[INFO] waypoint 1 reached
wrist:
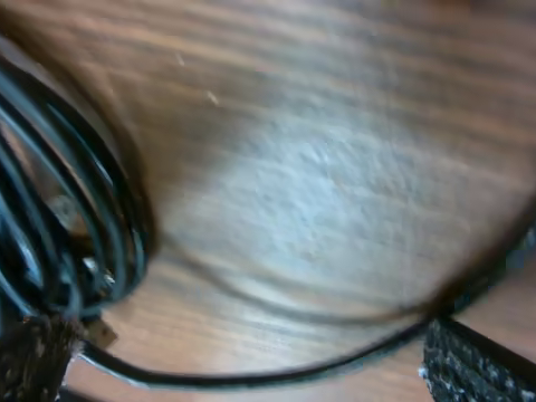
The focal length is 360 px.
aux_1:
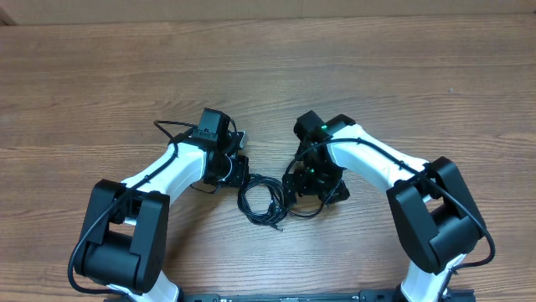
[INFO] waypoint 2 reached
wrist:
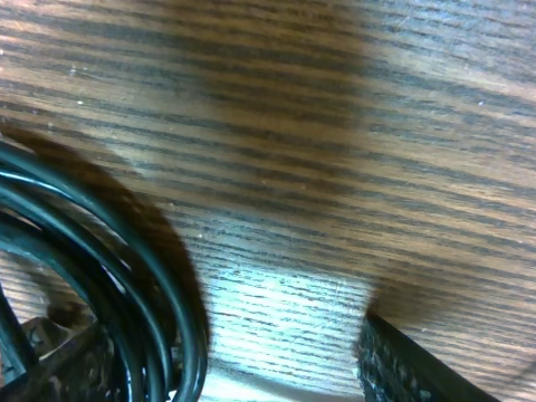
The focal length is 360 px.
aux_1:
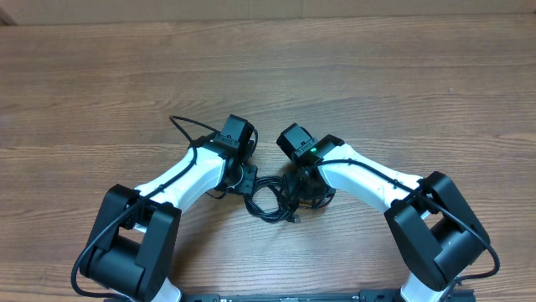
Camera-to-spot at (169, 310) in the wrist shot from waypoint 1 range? 14.7 centimetres.
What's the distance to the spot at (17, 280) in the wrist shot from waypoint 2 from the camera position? 9.7 centimetres.
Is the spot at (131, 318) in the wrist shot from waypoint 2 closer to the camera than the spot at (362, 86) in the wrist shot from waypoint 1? No.
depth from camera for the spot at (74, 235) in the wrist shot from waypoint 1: 11.1 centimetres.
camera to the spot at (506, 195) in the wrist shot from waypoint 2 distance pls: 8.0 centimetres.
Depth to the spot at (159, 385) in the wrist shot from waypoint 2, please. 9.6 centimetres.
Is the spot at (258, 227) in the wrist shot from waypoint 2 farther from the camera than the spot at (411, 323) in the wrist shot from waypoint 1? No.
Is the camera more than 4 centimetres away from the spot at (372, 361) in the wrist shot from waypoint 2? Yes.
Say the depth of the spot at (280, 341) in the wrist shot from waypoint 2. 10.1 centimetres.
